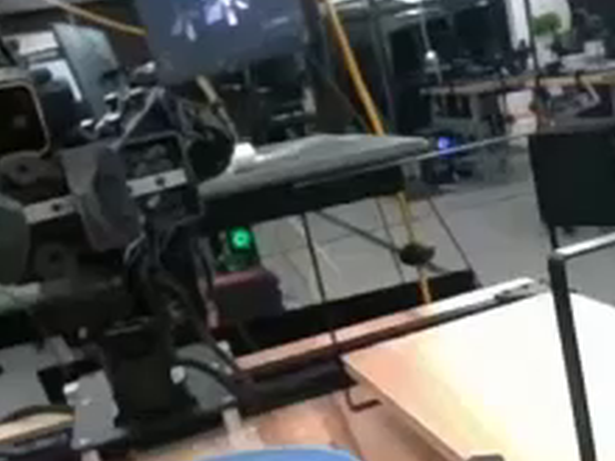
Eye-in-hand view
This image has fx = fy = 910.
Estimate the camera's range to the point at x=107, y=339.
Options: 367 millimeters | 738 millimeters | 521 millimeters | 259 millimeters
-> 738 millimeters
Does the point at x=225, y=437 appear closer to the camera than the point at x=487, y=18 in this picture?
Options: Yes | No
-> Yes
The point at x=334, y=392 — depth?
Options: 3123 millimeters | 1530 millimeters | 750 millimeters | 6374 millimeters
-> 750 millimeters
Could you estimate how far the point at x=174, y=434 is from the camera?
Options: 734 millimeters | 383 millimeters
-> 734 millimeters
How far from the camera would you say the point at x=239, y=423 is?
Options: 375 millimeters | 98 millimeters | 192 millimeters | 736 millimeters
-> 736 millimeters
What's the range from the camera to the point at x=311, y=155?
Options: 1385 millimeters | 483 millimeters | 818 millimeters | 2346 millimeters
-> 1385 millimeters
What's the as-the-crow-flies distance from the point at x=107, y=339 to the point at x=311, y=155?
Options: 470 millimeters | 694 millimeters | 1509 millimeters | 1023 millimeters
-> 694 millimeters
